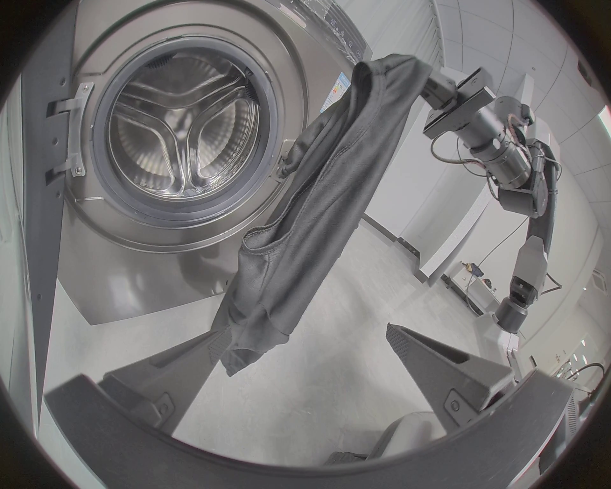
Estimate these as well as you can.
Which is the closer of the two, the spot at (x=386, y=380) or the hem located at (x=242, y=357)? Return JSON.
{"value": "hem located at (x=242, y=357)"}
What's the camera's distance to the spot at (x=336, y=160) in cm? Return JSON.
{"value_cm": 12.8}
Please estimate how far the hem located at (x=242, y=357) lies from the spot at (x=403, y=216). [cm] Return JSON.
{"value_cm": 255.0}
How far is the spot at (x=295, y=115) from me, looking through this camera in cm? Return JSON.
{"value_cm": 29.0}
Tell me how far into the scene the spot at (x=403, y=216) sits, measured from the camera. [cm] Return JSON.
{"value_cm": 221.6}
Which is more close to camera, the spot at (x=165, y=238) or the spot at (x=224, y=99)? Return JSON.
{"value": "spot at (x=165, y=238)"}
